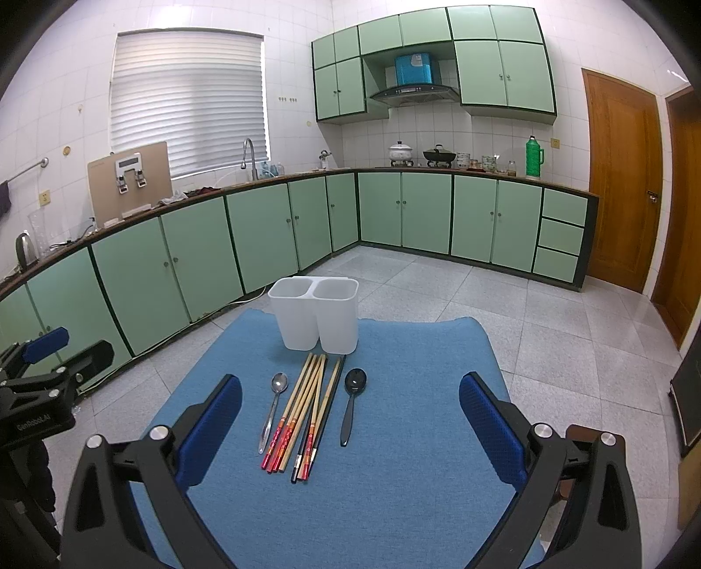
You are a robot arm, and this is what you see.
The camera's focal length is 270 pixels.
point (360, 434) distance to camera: 0.330m
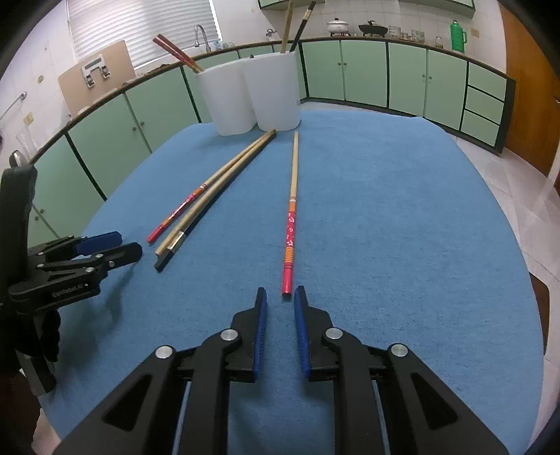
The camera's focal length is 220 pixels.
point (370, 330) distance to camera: 0.104m
